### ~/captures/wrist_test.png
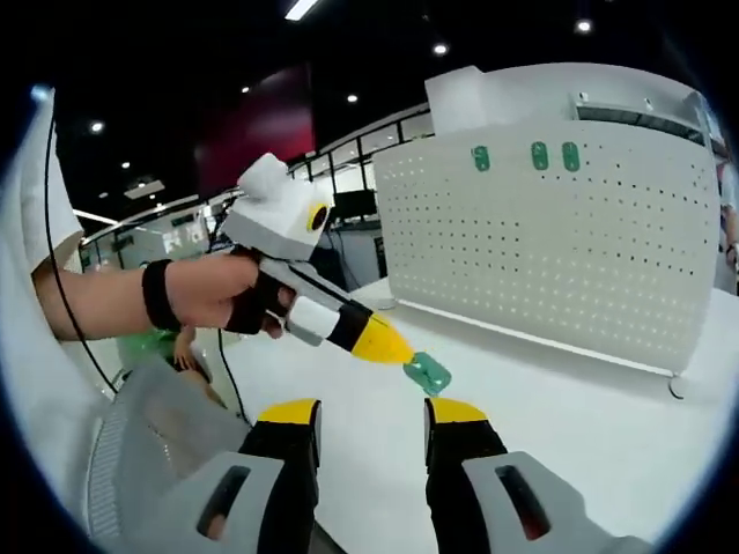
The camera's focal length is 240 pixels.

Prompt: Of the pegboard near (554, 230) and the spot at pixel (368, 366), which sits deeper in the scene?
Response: Farther: the spot at pixel (368, 366)

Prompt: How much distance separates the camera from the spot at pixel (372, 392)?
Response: 0.326 m from the camera.

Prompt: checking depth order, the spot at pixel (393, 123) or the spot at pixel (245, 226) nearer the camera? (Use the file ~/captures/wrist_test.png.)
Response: That would be the spot at pixel (245, 226).

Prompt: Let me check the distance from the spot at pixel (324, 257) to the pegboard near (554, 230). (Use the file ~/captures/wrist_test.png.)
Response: I get 2.566 m.

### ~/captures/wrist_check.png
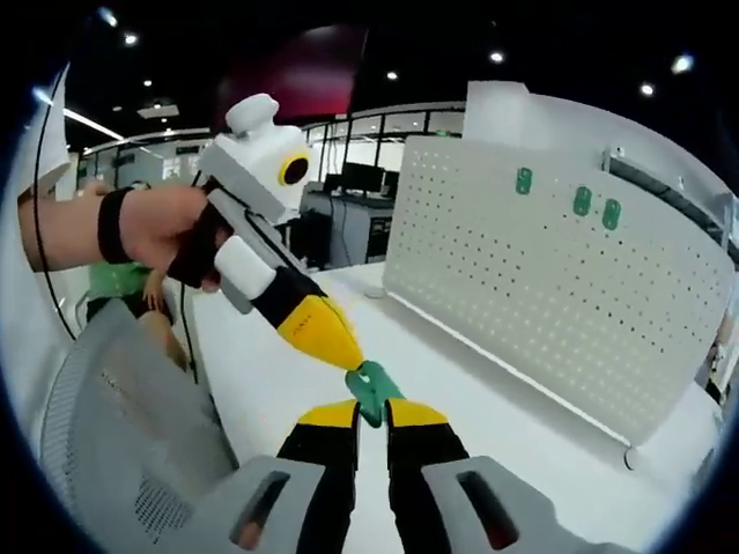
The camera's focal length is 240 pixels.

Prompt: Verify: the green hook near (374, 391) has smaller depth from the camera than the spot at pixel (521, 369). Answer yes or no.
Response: yes

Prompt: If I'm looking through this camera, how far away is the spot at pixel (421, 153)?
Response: That's 0.447 m.

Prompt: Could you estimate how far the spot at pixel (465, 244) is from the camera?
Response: Estimated at 0.415 m.

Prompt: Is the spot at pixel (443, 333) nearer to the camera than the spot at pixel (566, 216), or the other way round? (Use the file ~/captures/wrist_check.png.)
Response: Pretty sure it's the spot at pixel (566, 216).

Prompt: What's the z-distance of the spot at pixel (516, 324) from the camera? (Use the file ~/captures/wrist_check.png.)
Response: 0.356 m from the camera.

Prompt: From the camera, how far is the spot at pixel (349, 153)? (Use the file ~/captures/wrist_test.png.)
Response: Around 4.633 m.

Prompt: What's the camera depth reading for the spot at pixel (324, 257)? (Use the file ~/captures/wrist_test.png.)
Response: That's 2.726 m.

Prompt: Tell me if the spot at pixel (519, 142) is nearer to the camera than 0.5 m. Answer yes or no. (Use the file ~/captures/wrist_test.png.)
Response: yes

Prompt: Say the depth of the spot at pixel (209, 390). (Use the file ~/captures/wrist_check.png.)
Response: It's roughly 0.255 m from the lens.

